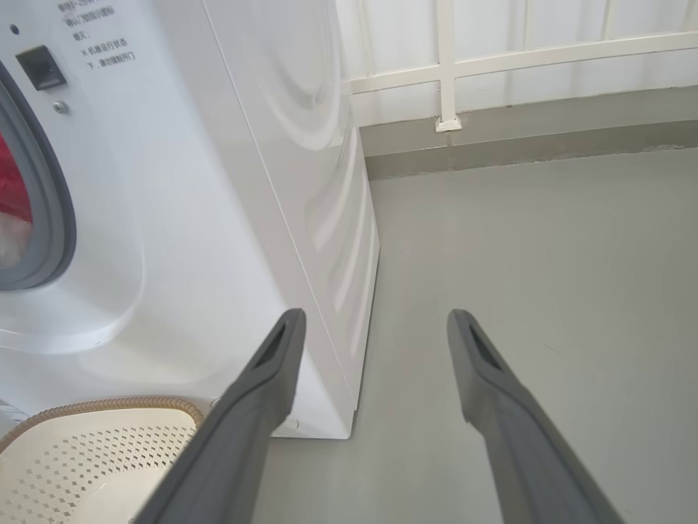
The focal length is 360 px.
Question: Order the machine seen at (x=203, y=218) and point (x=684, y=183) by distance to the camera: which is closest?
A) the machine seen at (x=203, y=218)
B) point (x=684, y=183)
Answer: A

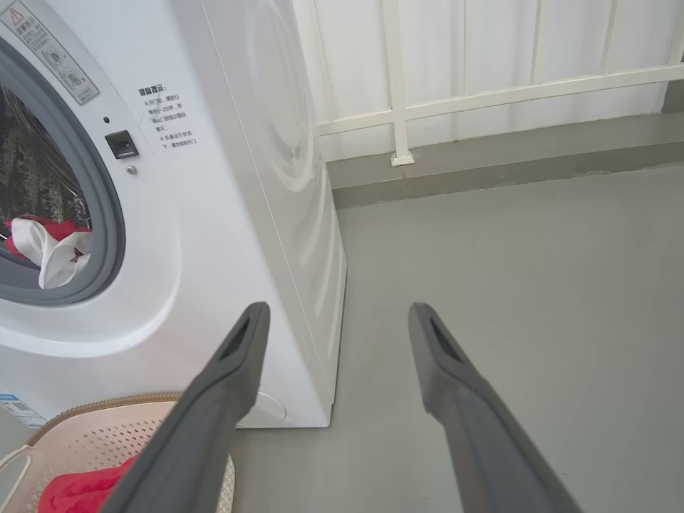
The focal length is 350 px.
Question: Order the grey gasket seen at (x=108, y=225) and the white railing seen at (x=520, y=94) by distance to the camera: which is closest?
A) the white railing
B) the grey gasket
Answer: B

